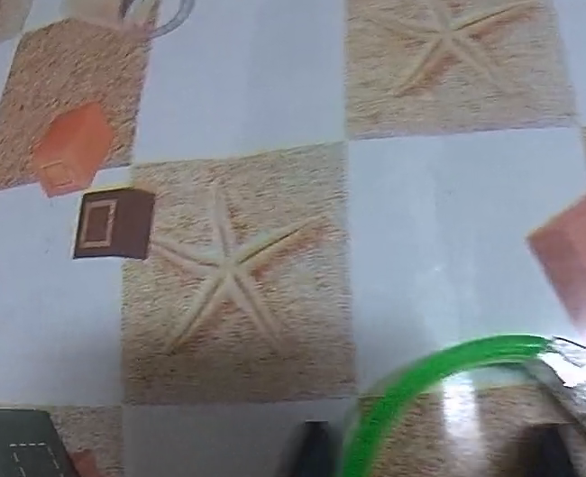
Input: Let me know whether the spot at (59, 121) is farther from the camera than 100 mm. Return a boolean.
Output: true
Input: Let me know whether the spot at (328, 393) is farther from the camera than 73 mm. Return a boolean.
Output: true
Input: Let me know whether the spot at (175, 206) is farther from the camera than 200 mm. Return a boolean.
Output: false
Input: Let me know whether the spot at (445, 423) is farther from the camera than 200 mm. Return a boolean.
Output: false
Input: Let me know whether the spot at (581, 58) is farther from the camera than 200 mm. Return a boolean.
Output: false
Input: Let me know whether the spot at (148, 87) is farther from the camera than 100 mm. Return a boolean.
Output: true
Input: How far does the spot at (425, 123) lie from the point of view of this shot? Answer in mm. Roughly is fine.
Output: around 141 mm
